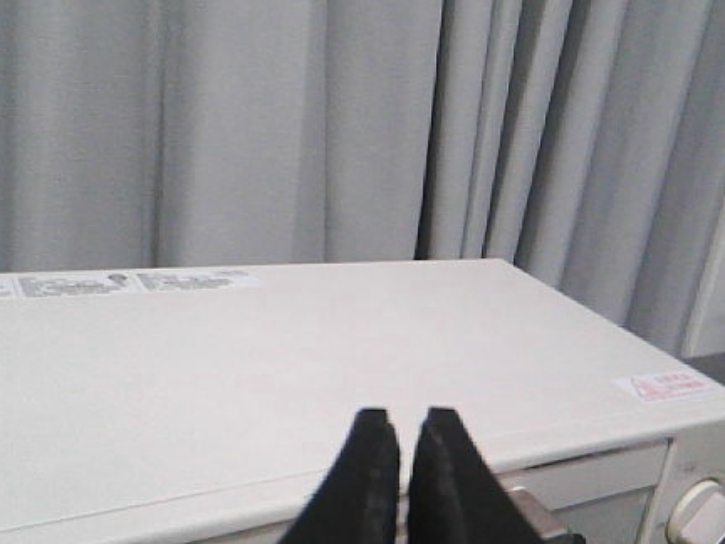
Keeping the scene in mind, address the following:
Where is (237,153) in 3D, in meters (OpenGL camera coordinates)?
(-0.090, 0.086, -0.603)

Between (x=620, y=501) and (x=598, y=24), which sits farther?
(x=598, y=24)

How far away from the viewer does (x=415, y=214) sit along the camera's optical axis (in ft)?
2.412

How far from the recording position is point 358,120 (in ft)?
2.210

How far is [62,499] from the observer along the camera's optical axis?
0.821 ft

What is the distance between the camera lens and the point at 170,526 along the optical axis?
0.244 meters

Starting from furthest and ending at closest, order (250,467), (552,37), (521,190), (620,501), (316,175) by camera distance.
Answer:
(521,190) > (552,37) > (316,175) > (620,501) > (250,467)

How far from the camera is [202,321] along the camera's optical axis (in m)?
0.383

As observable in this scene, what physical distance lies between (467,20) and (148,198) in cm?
29.5

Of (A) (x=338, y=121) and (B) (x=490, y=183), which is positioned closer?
(A) (x=338, y=121)

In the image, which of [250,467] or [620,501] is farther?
[620,501]

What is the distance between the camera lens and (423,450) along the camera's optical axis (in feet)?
0.326

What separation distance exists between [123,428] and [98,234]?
32.4cm

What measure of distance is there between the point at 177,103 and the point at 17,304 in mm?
259

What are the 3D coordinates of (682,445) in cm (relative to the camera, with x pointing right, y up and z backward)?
(14.0, -7.6, -36.0)

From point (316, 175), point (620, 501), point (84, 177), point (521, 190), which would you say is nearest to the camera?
point (620, 501)

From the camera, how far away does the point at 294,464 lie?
0.282 m

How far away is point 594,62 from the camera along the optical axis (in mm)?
763

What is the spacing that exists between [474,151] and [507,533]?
671 mm

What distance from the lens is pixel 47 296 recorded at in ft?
1.260

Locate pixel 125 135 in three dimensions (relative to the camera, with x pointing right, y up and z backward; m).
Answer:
(-0.162, 0.094, -0.576)

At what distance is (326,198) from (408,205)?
8.2cm

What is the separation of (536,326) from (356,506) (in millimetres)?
367
